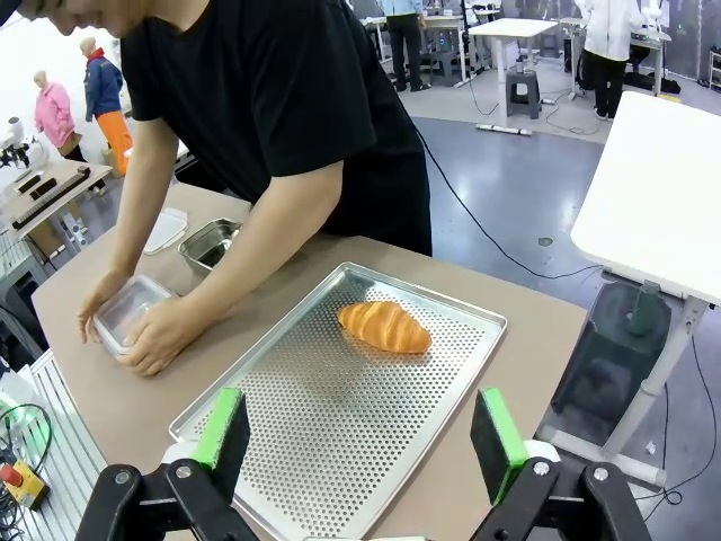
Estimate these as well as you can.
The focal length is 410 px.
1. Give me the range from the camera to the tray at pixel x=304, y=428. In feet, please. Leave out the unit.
1.6
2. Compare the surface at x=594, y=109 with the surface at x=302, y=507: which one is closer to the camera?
surface at x=302, y=507
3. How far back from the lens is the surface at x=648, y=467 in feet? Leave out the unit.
3.3
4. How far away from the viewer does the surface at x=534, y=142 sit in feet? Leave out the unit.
9.6
